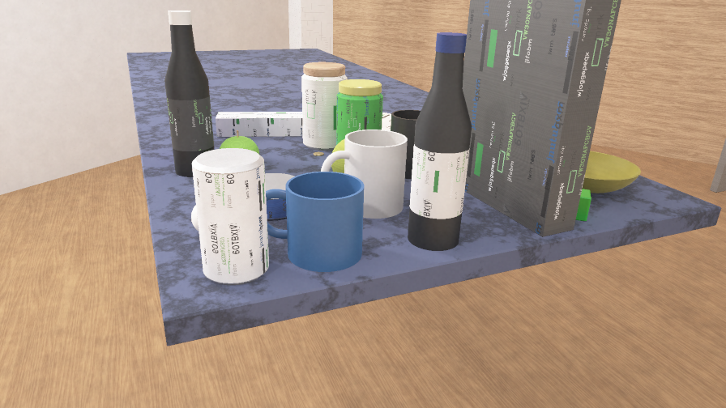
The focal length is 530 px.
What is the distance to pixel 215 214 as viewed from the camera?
482 millimetres

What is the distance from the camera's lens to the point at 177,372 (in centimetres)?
147.4

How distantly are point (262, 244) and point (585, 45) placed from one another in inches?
15.35

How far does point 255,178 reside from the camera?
1.588 feet

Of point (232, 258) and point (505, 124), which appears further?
point (505, 124)

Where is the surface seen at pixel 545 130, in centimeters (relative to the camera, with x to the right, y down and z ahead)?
(20.9, -8.4, 60.2)

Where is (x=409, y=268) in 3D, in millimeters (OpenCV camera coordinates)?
(49, 68, 556)

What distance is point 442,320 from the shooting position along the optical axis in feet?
5.684

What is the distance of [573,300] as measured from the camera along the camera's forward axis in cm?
186.5

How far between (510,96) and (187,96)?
43.6cm

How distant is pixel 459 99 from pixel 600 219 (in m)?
0.286

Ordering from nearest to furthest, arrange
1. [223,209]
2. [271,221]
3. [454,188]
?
[223,209], [454,188], [271,221]

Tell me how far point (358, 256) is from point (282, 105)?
74.7 cm

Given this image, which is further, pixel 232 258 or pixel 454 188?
pixel 454 188

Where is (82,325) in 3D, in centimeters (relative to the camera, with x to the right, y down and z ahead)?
(-88.2, 38.3, 165.5)

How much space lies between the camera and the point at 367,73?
65.97 inches

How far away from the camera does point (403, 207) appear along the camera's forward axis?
2.305ft

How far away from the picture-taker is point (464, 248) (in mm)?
601

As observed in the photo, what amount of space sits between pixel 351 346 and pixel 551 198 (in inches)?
43.63

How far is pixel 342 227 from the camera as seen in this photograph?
0.529 m

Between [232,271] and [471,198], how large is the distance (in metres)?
0.369

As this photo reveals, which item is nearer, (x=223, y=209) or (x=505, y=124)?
(x=223, y=209)

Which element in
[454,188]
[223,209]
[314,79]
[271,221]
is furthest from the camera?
[314,79]
